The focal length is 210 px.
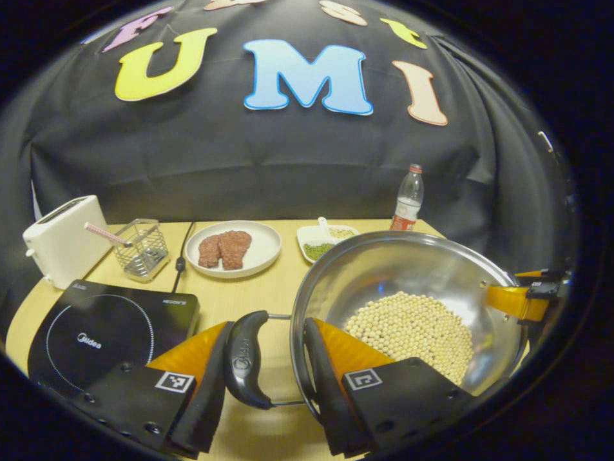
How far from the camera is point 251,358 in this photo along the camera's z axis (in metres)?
0.086

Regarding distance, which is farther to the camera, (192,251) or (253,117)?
(253,117)

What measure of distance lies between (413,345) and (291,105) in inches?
24.17

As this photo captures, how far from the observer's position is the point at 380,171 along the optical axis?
595 millimetres

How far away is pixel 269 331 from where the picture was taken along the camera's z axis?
269 millimetres

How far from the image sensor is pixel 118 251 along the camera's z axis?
27.9 centimetres

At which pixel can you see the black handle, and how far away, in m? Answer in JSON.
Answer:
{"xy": [243, 359], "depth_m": 0.083}

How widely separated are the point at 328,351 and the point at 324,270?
0.097 meters

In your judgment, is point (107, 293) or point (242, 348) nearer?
point (242, 348)

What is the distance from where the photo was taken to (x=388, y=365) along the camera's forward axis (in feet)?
0.225

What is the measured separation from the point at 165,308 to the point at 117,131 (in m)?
0.600

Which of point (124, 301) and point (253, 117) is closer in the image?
point (124, 301)

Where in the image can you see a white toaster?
(59,239)

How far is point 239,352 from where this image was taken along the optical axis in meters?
0.088

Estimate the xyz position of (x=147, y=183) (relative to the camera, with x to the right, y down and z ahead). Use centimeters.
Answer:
(-46.6, -16.8, 46.6)

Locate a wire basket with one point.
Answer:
[140,249]

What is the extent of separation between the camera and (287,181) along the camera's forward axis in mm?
568

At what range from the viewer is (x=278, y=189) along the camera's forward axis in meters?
0.575

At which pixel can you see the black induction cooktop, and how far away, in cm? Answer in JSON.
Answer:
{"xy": [104, 327], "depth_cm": 14.3}

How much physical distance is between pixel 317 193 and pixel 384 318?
0.462 metres

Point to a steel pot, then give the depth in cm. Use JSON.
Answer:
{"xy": [401, 269], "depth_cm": 24.6}

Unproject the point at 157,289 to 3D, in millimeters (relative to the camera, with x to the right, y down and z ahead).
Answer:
(-282, 133, 305)
